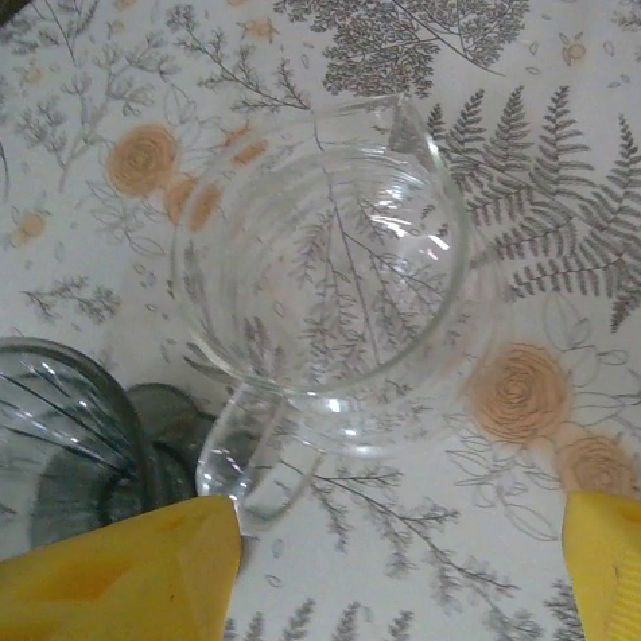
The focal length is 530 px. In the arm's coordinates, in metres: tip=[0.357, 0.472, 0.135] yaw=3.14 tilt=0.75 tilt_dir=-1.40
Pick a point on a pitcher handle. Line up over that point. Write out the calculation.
Pitcher handle: pixel (249, 466)
Going straight down, the gripper lands at: (446, 496)
Gap right in the picture: about -0.080 m
Gap up in the picture: about 0.013 m
Picture right, in the arm's axes = (cos(yaw), sin(yaw)) = (cos(3.14), sin(3.14)) = (-1.000, 0.002)
Picture up, in the arm's axes = (-sin(yaw), cos(yaw)) = (-0.002, -1.000)
Move = gap right * picture right + gap up * picture up = -0.080 * (-1.000, 0.002) + 0.013 * (-0.002, -1.000) = (0.080, -0.013) m
Target = tip + move = (0.357, 0.472) + (0.080, -0.013) = (0.437, 0.459) m
Distance to move = sqrt(0.080^2 + (-0.013)^2) = 0.081 m
Lined up before moving (within 0.02 m)? 0.081 >= 0.02, so no
